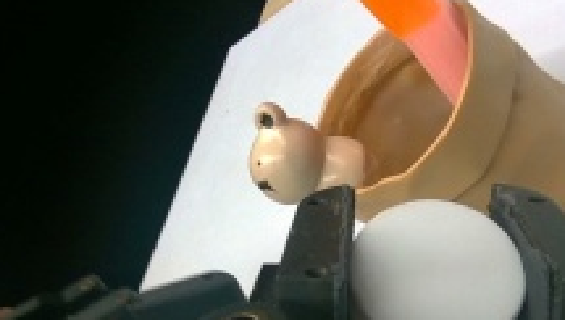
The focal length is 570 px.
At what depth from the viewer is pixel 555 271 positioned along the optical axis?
0.070 meters

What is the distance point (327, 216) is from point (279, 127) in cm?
8.6

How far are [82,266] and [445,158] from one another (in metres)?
1.095

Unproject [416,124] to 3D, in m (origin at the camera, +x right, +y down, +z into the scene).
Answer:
(0.052, -0.014, 0.217)

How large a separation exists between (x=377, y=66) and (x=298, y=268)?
14.1 cm

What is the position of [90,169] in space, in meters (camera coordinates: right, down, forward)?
(-0.366, 0.021, 1.183)

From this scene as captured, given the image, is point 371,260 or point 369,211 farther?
point 369,211

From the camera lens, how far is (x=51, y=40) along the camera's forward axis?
3.954 ft

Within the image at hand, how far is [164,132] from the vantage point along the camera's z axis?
4.115ft

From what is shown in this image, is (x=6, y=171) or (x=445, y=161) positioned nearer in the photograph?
(x=445, y=161)

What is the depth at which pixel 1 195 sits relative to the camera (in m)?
1.111

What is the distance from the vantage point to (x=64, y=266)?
112.7cm

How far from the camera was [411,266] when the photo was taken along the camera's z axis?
0.276 feet

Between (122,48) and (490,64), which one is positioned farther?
(122,48)

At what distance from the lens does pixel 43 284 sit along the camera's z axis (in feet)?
3.634

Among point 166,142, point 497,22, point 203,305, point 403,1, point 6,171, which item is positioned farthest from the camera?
point 166,142

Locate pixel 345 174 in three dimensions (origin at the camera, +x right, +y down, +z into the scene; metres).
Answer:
(0.020, 0.005, 0.175)

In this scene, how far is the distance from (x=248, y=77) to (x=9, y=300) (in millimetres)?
757

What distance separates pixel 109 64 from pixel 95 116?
0.114 metres

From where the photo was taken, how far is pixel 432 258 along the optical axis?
0.085 metres

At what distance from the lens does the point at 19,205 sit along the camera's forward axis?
111.8cm

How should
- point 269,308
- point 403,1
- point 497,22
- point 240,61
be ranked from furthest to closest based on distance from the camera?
point 240,61, point 497,22, point 403,1, point 269,308
